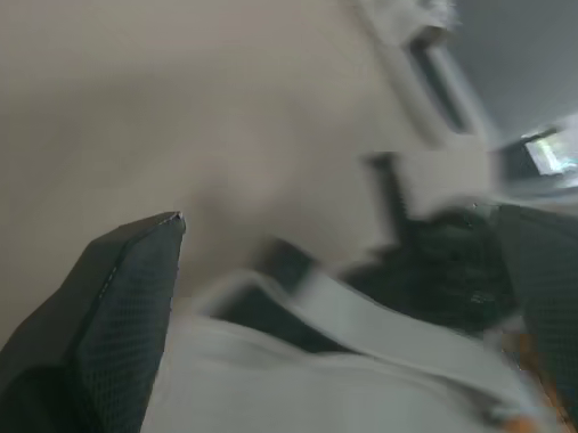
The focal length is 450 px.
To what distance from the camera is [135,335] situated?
2.89 inches

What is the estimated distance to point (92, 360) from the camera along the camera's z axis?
0.06 m

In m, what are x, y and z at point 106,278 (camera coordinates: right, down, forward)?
(-0.027, 0.009, 0.067)

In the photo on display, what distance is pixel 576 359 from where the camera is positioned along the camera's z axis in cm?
6.9

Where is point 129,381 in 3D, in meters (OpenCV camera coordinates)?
(-0.025, 0.026, 0.071)

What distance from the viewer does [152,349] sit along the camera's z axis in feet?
0.26

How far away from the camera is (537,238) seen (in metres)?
0.08

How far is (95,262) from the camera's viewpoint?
71 mm

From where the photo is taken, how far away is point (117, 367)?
0.223 feet

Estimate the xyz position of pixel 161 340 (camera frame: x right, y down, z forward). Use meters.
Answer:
(-0.024, 0.023, 0.085)

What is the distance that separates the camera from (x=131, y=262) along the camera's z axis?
0.242ft

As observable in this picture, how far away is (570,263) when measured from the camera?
72 millimetres
